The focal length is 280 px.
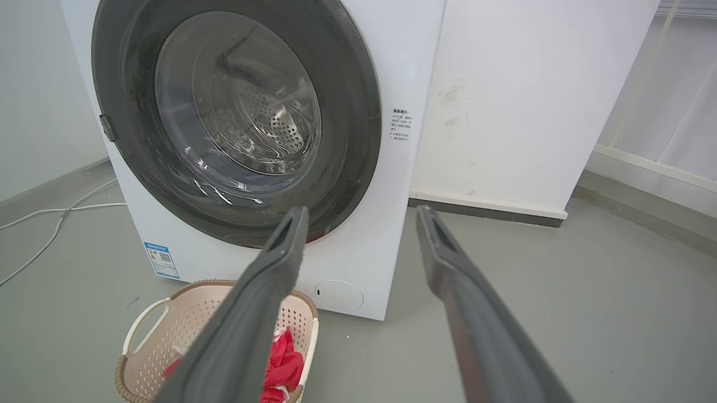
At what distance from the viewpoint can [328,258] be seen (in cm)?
57.8

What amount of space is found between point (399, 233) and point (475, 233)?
62.5 cm

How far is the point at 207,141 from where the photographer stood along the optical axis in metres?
0.553

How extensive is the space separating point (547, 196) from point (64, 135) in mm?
1881

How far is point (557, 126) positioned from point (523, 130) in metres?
0.106

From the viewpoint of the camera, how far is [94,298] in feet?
2.254

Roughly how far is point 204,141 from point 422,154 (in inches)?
28.63

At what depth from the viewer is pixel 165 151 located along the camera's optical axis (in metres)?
0.513

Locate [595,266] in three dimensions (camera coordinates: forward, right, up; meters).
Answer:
(0.900, 0.805, -0.228)

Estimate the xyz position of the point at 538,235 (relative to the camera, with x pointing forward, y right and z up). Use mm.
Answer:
(1032, 690, -141)

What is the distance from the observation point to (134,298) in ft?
2.278

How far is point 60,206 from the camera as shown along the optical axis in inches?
39.87

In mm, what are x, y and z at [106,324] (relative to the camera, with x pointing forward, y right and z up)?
(627, -582, -296)

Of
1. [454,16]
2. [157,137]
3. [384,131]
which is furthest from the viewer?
[454,16]

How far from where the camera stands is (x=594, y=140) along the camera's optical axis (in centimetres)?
90.8

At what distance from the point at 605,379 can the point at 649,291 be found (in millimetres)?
442

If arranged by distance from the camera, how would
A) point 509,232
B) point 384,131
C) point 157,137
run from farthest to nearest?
1. point 509,232
2. point 157,137
3. point 384,131

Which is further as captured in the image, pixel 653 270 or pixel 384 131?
pixel 653 270

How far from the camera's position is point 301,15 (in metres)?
0.340

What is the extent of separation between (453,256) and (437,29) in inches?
14.25

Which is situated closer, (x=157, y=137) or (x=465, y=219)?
(x=157, y=137)

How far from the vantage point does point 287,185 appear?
1.711 ft

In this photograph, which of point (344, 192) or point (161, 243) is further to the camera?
point (161, 243)
